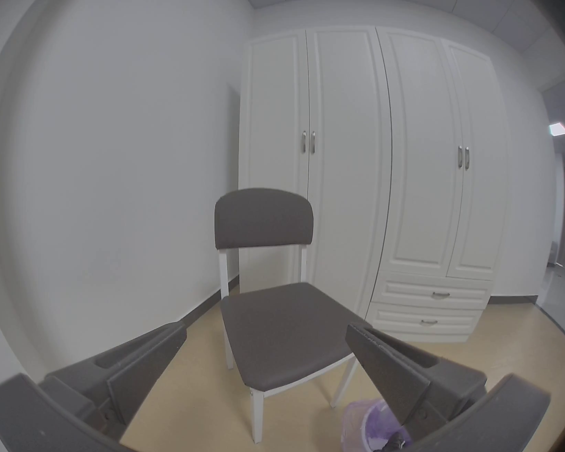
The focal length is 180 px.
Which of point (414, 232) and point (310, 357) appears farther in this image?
point (414, 232)

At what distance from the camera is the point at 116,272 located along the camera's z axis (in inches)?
19.93

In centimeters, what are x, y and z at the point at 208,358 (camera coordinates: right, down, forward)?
(-35.6, 66.3, 70.3)

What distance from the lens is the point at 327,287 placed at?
3.098ft

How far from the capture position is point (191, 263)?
0.945 metres

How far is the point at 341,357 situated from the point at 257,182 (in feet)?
2.851

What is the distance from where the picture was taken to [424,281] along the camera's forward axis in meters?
0.778

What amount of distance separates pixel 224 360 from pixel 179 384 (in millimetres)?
250

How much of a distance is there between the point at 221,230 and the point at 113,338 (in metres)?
0.666

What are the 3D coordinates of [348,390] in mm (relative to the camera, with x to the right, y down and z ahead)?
(311, 712, 577)

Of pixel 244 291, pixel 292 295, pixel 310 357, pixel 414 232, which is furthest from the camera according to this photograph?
pixel 244 291

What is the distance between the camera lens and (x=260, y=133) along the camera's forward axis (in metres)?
0.908

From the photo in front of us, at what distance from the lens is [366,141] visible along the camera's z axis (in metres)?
0.777

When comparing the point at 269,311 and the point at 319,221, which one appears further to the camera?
the point at 319,221

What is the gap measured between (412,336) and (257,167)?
53.46 inches

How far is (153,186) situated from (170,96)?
0.471 metres

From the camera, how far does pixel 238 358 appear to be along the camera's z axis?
32.8 cm

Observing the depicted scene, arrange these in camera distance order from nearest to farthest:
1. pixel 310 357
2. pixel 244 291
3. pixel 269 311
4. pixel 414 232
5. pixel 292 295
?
pixel 310 357 < pixel 269 311 < pixel 292 295 < pixel 414 232 < pixel 244 291

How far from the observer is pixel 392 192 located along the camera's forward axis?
2.563 feet

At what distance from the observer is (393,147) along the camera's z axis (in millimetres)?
745

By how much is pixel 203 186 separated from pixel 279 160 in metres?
0.484

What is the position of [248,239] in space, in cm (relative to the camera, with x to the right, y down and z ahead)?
(-11.5, 4.4, 59.2)

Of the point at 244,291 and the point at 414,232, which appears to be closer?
the point at 414,232
